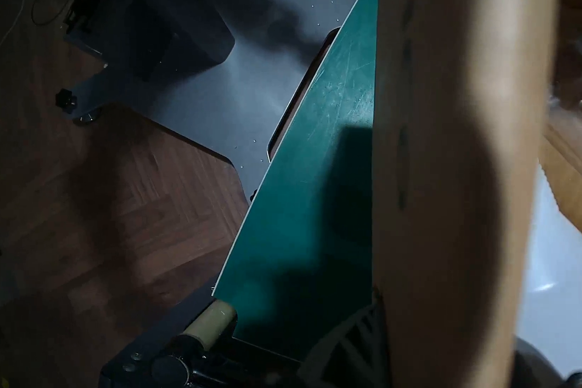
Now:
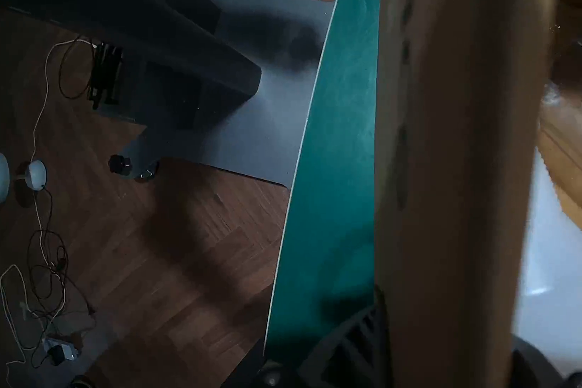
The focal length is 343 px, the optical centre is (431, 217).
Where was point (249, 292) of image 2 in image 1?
[162, 266]
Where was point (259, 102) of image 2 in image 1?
[225, 71]
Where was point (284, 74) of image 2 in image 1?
[257, 50]
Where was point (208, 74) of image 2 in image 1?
[189, 27]
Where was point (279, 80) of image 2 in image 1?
[251, 55]
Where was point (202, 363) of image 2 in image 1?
[98, 333]
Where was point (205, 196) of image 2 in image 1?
[141, 154]
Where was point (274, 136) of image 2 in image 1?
[231, 108]
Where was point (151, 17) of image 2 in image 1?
out of view
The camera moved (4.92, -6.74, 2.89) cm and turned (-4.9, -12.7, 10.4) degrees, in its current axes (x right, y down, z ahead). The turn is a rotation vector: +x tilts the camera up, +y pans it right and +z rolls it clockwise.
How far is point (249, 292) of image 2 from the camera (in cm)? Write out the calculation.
In image 1: (162, 266)
Lens distortion: too large to triangulate
Estimated depth ≈ 112.8 cm
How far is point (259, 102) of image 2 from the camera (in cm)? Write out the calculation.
In image 1: (225, 71)
Lens distortion: too large to triangulate
Estimated depth ≈ 95.3 cm
